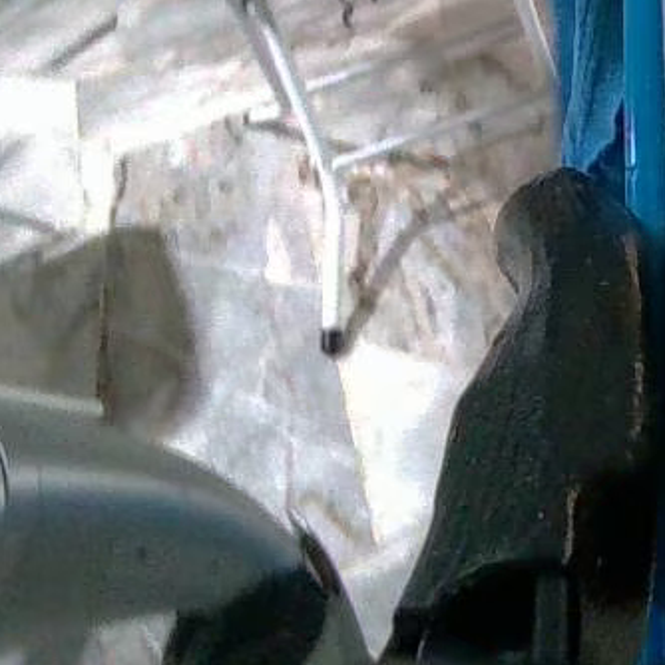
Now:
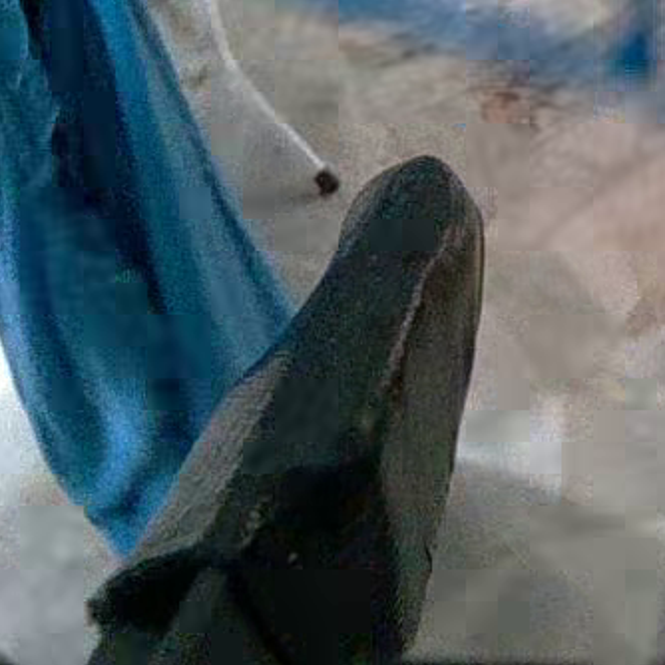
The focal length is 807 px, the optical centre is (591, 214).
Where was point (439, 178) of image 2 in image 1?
on the gripper
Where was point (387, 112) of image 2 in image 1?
out of view
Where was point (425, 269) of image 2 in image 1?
on the gripper
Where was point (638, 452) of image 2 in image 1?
out of view
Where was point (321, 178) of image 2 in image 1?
hidden
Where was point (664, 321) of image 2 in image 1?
out of view
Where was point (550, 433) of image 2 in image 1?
out of view
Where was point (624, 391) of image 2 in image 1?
out of view
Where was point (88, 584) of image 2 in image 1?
hidden
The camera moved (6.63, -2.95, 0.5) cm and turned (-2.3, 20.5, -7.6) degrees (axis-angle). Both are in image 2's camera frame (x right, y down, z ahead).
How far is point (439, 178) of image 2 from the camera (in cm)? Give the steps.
Match in image 1: it moves with the camera, so can't triangulate
Depth ≈ 9.8 cm
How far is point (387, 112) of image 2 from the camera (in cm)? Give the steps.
Match in image 1: out of view, so can't triangulate
Depth ≈ 119.9 cm
